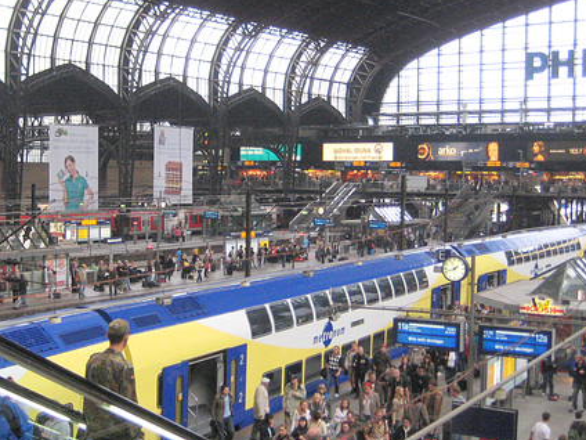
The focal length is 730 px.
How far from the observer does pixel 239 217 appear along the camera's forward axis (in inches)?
1595

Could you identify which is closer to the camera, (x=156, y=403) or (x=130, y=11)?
(x=156, y=403)

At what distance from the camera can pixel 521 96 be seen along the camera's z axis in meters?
69.6

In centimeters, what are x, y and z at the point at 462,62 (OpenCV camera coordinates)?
(1646, -1532, 7275)

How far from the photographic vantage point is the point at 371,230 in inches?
1900

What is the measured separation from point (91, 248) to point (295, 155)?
140 ft

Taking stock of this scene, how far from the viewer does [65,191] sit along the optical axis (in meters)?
26.6

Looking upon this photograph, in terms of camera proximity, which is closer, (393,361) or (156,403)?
(156,403)

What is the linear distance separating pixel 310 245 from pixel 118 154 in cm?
1524

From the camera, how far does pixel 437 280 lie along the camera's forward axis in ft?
78.0

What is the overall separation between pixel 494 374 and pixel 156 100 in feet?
153

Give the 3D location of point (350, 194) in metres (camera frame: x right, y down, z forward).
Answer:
(4.28, -1.92, 55.46)

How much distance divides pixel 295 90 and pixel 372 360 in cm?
5357

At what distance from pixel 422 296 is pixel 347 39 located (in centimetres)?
4889

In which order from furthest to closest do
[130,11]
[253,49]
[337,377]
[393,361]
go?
[253,49] → [130,11] → [393,361] → [337,377]

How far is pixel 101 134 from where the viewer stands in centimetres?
5068

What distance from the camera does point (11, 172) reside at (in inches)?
1563

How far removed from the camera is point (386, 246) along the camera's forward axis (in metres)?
45.5

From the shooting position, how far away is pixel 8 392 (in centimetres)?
488

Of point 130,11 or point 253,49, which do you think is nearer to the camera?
point 130,11

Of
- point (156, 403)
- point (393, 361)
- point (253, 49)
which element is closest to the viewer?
point (156, 403)

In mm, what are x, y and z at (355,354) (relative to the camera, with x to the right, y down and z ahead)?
(1494, 3225, 17698)

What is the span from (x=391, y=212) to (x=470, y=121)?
21.6 m
